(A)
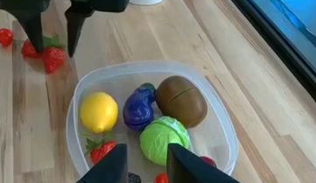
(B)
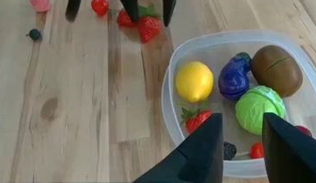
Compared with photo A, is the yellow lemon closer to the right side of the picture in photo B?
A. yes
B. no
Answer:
A
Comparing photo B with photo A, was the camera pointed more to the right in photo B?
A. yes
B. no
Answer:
B
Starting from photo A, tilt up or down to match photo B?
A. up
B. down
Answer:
B
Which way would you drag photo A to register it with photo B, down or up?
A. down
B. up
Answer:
B
